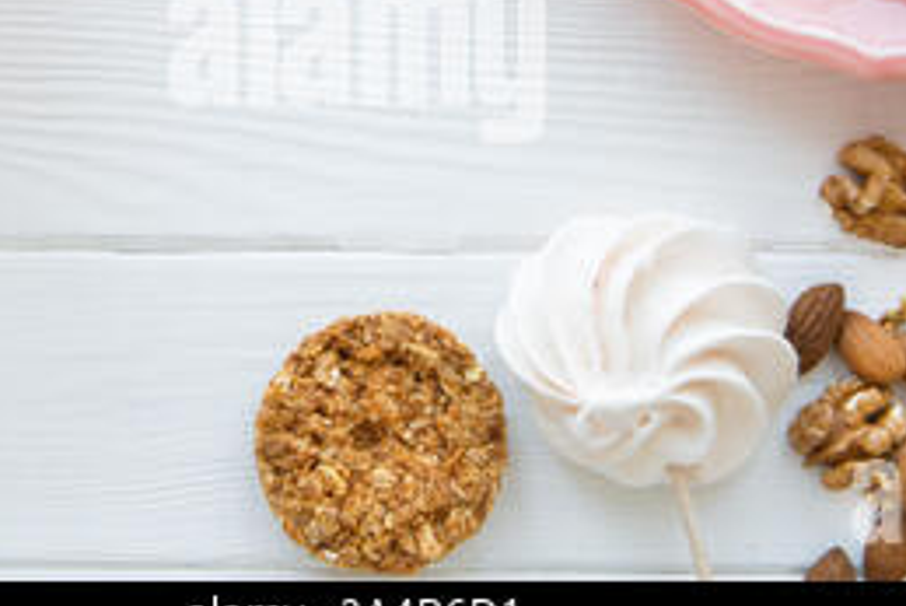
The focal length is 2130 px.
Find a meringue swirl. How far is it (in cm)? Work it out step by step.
Location: (648, 348)
Endpoints: (519, 271), (771, 418)
Span in pixels = sqrt((771 - 519)^2 + (418 - 271)^2) = 292 px
Physical span ≈ 7.0 cm
Distance from the camera = focal length * physical span / span in pixels = 2130 * 7.0 / 292 = 51.1 cm
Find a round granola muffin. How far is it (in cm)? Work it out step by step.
Location: (383, 443)
Endpoints: (369, 569), (393, 313)
Span in pixels = sqrt((393 - 369)^2 + (569 - 313)^2) = 257 px
Physical span ≈ 6.3 cm
Distance from the camera = focal length * physical span / span in pixels = 2130 * 6.3 / 257 = 52.2 cm
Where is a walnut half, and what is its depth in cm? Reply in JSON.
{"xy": [883, 190], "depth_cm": 52.5}
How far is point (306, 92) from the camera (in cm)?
53.5
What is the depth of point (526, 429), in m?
0.53
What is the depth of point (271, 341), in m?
0.54
